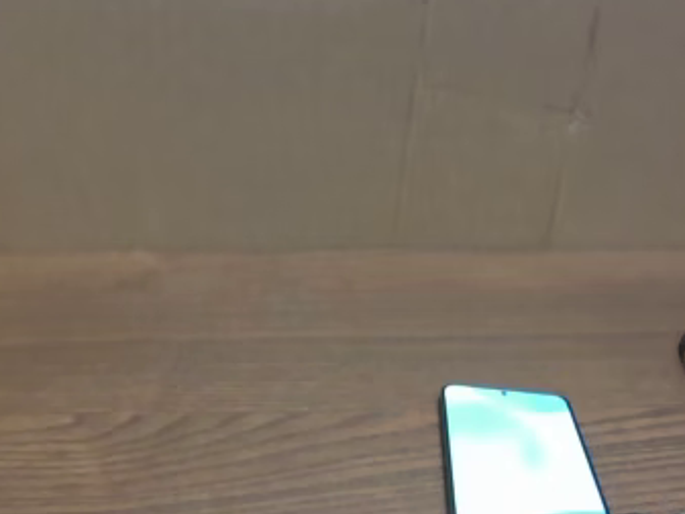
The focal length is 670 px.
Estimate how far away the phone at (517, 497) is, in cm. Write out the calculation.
Actual size ≈ 7.9 cm
Edges: (449, 502), (600, 491)
Apparent size = √((600 - 449)² + (502 - 491)²) = 151 px
Distance from the camera = focal length · actual size / apparent size = 670 · 7.9 / 151 = 35.1 cm
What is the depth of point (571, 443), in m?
0.36
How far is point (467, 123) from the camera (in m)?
0.58
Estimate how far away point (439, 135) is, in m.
0.58
